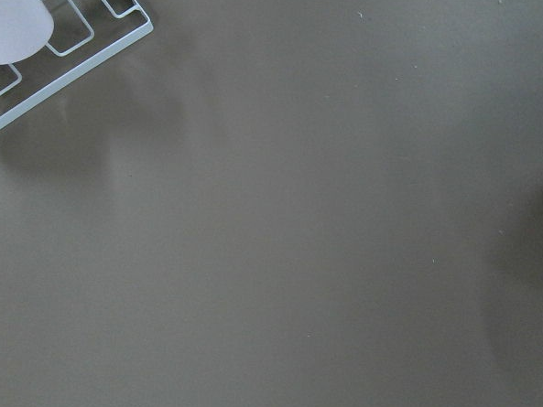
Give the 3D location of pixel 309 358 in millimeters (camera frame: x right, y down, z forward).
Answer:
(34, 137, 377)

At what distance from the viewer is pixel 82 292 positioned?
0.394 m

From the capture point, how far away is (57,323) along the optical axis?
1.274ft

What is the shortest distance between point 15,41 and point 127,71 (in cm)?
11.6

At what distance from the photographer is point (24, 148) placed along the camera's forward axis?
43.0 cm

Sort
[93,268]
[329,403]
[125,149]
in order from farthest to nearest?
[125,149], [93,268], [329,403]

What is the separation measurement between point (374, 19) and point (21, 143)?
390 mm

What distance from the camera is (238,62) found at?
1.471ft

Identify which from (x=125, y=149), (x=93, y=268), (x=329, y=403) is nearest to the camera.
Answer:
(x=329, y=403)

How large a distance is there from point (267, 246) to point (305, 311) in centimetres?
6.8

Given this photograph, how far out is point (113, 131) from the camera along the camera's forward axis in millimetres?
433

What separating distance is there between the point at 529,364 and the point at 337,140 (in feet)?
0.872

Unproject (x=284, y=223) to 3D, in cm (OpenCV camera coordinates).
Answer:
(1.2, 1.9, 40.7)

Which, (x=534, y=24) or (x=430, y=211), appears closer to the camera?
(x=430, y=211)

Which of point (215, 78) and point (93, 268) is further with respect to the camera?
point (215, 78)

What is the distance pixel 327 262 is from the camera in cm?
39.7

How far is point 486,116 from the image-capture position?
1.407 ft

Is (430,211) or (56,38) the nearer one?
(430,211)

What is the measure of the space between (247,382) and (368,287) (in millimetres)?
137

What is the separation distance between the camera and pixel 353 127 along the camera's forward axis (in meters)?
0.428

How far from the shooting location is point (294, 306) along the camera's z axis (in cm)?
38.8

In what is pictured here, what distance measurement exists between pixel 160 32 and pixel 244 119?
0.138 m

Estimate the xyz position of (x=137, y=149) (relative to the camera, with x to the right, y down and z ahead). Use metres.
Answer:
(-0.134, -0.054, 0.427)
